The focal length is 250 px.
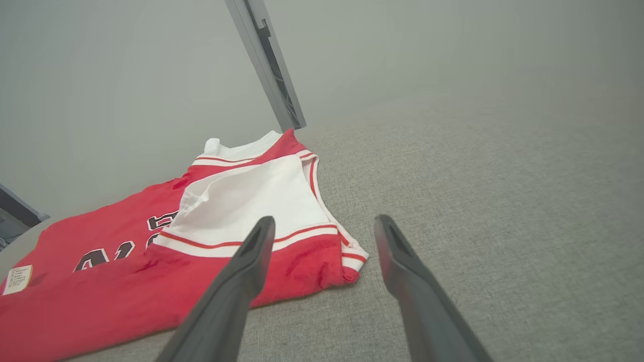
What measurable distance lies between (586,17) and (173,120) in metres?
1.00

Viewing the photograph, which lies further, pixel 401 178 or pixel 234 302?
pixel 401 178

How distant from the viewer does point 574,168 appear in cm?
18.5

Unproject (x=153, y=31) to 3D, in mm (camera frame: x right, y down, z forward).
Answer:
(-366, -365, 522)

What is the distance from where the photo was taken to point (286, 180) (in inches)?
10.06

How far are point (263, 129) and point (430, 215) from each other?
56.7cm

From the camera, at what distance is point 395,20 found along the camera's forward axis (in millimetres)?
525

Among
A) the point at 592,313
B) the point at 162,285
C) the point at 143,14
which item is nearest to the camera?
the point at 592,313

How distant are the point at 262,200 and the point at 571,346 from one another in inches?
9.14

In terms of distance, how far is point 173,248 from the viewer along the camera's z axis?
8.19 inches

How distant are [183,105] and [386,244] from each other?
693mm

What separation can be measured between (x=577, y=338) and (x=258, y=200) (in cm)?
23.7

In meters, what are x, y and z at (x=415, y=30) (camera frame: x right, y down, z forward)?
(0.204, -0.371, 0.536)

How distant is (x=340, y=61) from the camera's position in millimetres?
573

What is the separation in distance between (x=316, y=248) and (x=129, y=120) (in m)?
0.72

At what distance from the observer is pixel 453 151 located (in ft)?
0.77

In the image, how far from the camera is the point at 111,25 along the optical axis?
1.674ft

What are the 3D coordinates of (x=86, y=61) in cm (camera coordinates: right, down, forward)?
(-54.5, -32.0, 54.8)

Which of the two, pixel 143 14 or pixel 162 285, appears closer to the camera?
pixel 162 285

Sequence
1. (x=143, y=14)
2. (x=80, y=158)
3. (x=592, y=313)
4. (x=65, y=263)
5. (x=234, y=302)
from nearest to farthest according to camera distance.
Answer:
1. (x=234, y=302)
2. (x=592, y=313)
3. (x=65, y=263)
4. (x=143, y=14)
5. (x=80, y=158)

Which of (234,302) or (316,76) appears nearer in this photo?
(234,302)

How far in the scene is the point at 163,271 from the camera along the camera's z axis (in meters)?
0.20

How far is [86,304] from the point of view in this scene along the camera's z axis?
8.23 inches
